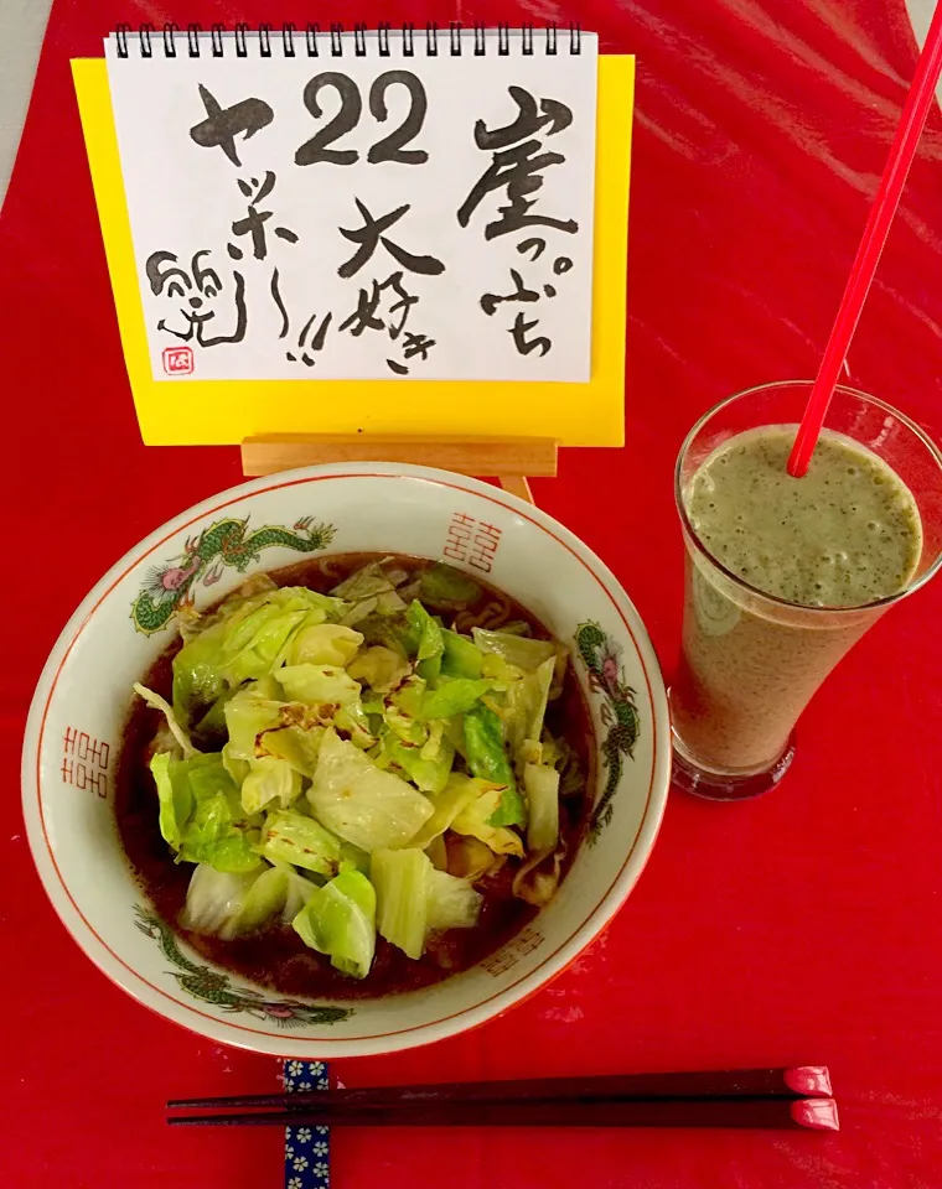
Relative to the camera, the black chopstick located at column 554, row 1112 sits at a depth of 0.50 meters.
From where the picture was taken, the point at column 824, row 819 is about 0.56 meters away.
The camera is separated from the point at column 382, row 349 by 0.55 meters.
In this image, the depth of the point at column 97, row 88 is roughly 0.49 meters.
